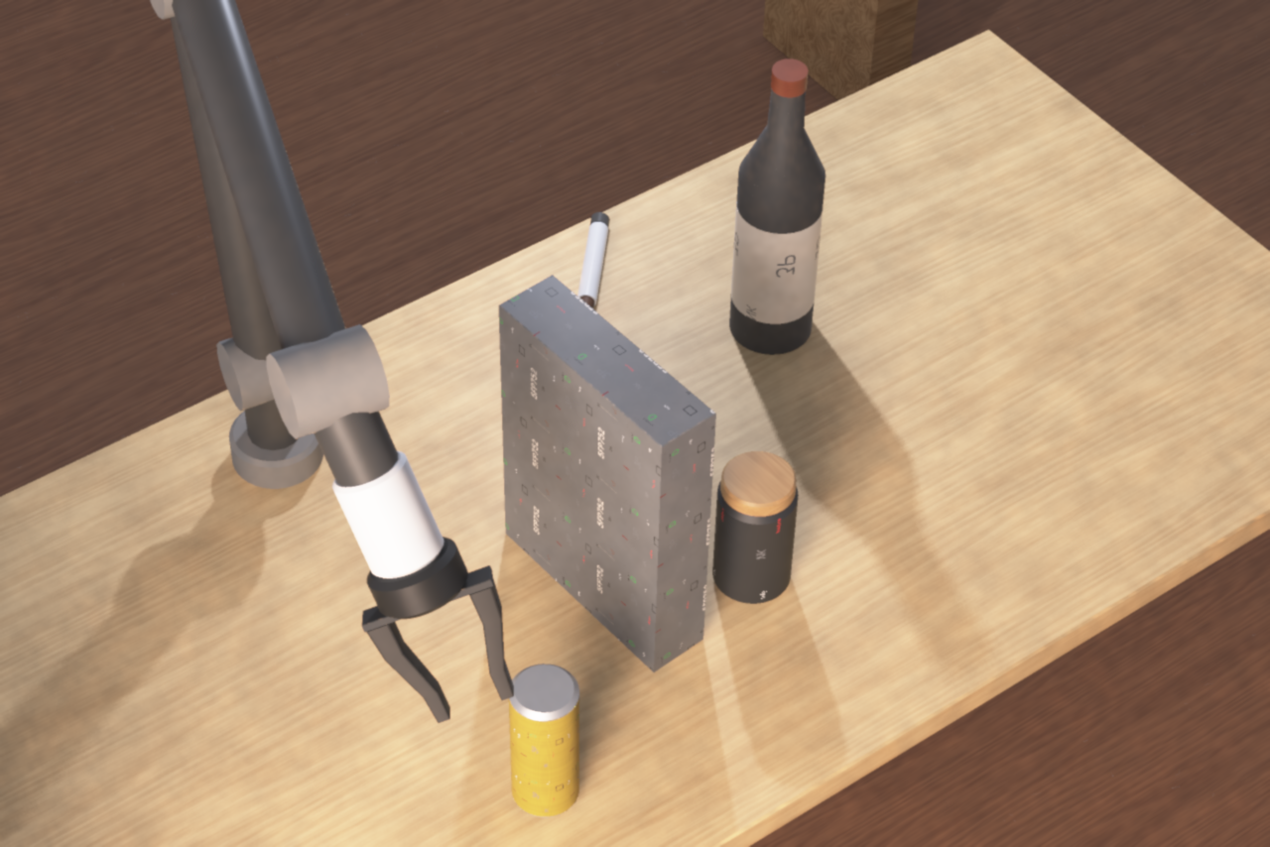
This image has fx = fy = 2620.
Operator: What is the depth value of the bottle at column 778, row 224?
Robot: About 226 cm
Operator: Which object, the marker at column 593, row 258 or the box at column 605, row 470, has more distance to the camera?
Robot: The marker
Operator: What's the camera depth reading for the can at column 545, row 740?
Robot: About 196 cm
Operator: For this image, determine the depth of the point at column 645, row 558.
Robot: About 204 cm
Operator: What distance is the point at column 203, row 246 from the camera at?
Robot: About 337 cm
